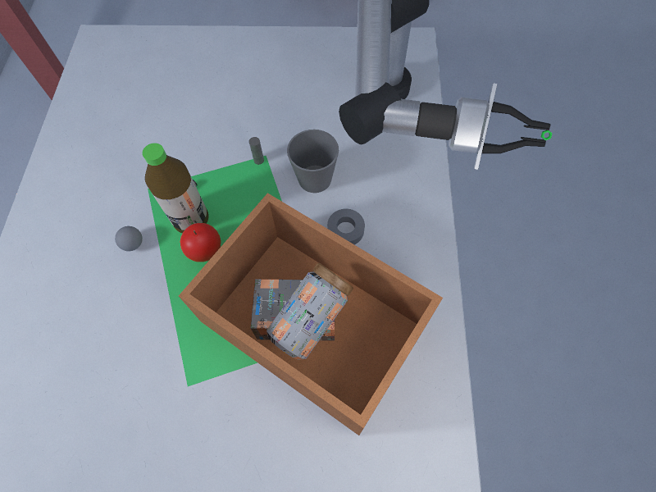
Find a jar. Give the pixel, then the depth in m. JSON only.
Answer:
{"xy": [309, 312], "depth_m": 0.630}

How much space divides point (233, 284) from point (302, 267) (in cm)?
11.6

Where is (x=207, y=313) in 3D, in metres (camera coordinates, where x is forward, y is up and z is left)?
(0.630, -0.091, 0.161)

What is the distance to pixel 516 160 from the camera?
171.3cm

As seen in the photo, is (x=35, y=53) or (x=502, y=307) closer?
(x=502, y=307)

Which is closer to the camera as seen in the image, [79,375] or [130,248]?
[79,375]

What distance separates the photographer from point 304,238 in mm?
738

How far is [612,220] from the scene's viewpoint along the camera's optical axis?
159.8 centimetres

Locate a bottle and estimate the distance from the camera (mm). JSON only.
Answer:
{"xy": [173, 189], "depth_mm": 701}

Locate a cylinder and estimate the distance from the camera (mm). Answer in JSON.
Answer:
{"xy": [256, 150], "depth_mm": 845}

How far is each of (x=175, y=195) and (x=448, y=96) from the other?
143.6 cm

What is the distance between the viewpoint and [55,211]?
33.28 inches

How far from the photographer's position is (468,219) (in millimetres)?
1608

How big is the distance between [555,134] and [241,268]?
1491 mm

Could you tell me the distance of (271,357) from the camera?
603 millimetres

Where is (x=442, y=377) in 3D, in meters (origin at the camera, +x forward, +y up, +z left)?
(0.706, -0.198, -0.172)

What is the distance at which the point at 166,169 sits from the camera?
0.68 metres

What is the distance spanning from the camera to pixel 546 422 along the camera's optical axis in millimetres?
1318

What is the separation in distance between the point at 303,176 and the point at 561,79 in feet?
5.12

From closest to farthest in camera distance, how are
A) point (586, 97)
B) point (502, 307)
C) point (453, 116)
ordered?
point (453, 116)
point (502, 307)
point (586, 97)

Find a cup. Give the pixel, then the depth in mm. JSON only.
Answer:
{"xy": [313, 157], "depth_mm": 858}
